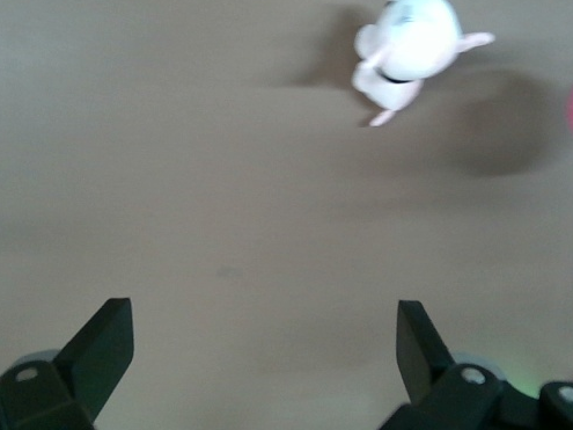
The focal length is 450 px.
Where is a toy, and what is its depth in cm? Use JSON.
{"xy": [413, 41], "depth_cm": 49.8}
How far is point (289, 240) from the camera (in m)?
0.68
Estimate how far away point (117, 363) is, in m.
0.14
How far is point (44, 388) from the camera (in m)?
0.10
